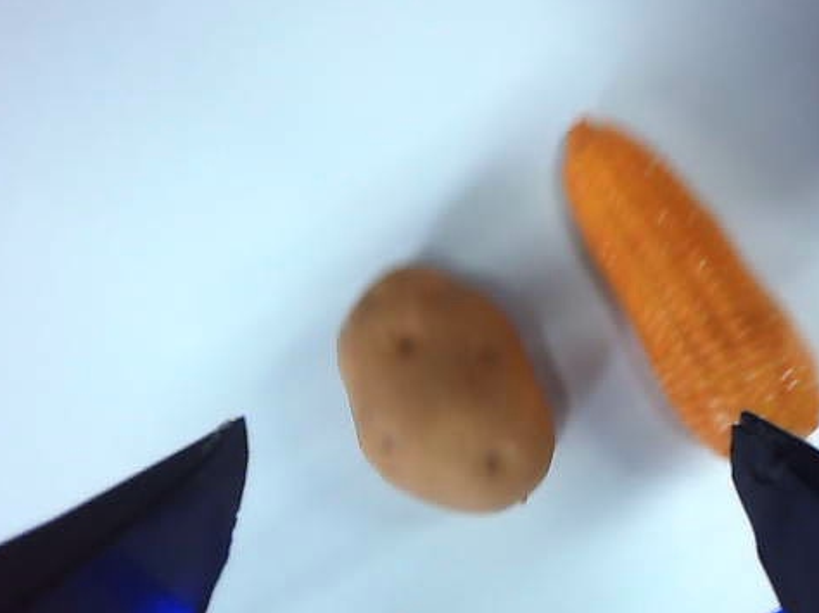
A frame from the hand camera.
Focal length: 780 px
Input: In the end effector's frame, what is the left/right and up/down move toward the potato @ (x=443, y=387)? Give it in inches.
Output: Left by 0.6 in, down by 1.8 in
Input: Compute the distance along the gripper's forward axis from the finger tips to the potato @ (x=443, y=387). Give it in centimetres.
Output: 10.5 cm
